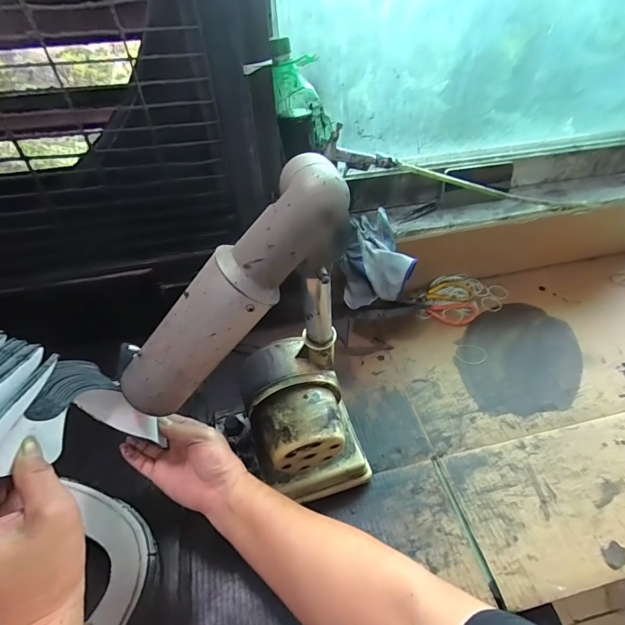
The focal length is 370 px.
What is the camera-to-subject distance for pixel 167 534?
53.0 centimetres

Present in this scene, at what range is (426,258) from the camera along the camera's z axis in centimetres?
101.2

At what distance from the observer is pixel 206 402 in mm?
653

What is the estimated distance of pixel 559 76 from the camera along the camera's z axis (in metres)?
0.74

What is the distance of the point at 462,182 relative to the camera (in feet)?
2.41

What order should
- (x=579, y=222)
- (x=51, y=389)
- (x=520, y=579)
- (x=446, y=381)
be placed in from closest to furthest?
(x=51, y=389), (x=520, y=579), (x=446, y=381), (x=579, y=222)

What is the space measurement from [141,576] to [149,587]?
0.06m

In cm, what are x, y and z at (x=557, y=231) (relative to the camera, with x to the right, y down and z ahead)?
(53.7, -17.9, 82.0)

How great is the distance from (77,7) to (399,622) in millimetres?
648

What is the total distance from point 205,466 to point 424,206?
0.67 m

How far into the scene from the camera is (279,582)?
33.6cm

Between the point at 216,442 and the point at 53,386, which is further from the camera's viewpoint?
the point at 216,442

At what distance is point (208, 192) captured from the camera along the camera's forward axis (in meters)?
0.59

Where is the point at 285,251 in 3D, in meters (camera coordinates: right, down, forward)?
(-0.021, -0.046, 0.280)

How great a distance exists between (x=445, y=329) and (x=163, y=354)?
2.003ft

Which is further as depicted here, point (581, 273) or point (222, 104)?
point (581, 273)

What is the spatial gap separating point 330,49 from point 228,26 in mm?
240

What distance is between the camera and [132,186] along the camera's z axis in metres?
0.56

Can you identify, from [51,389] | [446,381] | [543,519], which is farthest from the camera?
[446,381]

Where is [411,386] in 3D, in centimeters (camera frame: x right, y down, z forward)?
(17.9, 13.5, 67.6)

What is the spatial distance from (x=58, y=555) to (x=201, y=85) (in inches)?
19.87

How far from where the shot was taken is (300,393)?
1.478ft

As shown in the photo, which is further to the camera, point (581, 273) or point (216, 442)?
point (581, 273)
